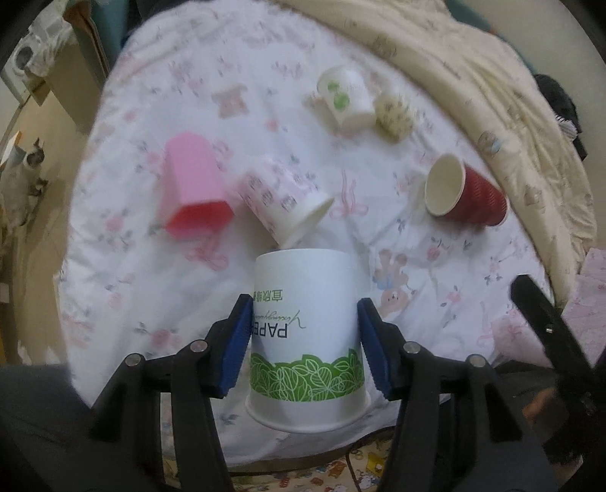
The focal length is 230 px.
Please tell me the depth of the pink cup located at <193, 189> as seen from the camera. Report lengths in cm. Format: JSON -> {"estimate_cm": 17.2}
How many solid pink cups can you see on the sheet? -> Just one.
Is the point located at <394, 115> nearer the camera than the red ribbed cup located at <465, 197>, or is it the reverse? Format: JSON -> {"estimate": "red ribbed cup"}
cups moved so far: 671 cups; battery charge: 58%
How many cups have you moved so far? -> 671 cups.
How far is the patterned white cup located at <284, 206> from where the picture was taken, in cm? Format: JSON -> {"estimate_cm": 18.8}
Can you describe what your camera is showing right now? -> My black gripper is at a white paper cup with a green leaf print, above a floral bedsheet where several other cups and a small pale bumpy object are lying.
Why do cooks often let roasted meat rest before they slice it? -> Resting helps the meat hold on to its juices when it is cut.
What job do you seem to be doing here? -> I seem to be picking up paper cups from the bed.
